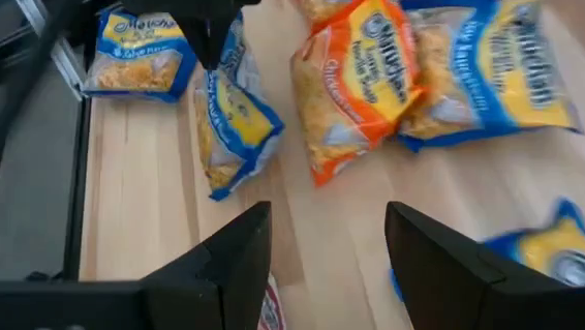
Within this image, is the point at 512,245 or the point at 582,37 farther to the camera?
the point at 582,37

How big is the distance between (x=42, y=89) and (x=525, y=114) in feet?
1.926

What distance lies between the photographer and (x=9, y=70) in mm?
512

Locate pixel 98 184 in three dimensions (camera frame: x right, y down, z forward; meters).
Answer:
(-0.217, 0.022, 0.377)

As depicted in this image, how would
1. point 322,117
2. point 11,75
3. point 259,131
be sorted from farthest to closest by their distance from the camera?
point 11,75 > point 322,117 > point 259,131

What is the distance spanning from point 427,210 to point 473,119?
2.94 inches

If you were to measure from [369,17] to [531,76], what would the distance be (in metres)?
0.132

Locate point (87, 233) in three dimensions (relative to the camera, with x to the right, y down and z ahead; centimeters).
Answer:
(-21.7, 7.2, 35.6)

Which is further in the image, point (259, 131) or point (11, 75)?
point (11, 75)

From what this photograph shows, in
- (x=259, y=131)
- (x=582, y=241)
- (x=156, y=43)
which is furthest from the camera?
(x=156, y=43)

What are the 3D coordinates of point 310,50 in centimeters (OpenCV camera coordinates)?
(1.7, -10.7, 30.9)

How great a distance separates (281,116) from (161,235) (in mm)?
164

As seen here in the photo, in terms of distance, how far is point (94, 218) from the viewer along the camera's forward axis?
1.181 ft

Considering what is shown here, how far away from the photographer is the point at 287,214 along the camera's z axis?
0.290m

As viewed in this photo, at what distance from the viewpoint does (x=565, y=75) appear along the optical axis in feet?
0.836

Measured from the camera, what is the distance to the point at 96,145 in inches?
15.82

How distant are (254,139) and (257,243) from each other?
0.175m

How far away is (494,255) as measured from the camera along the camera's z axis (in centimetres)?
6.9

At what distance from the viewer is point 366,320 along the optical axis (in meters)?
0.241

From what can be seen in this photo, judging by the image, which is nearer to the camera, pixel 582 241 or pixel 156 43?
pixel 582 241

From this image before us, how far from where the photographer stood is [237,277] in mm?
67

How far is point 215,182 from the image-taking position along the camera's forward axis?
29.1 cm
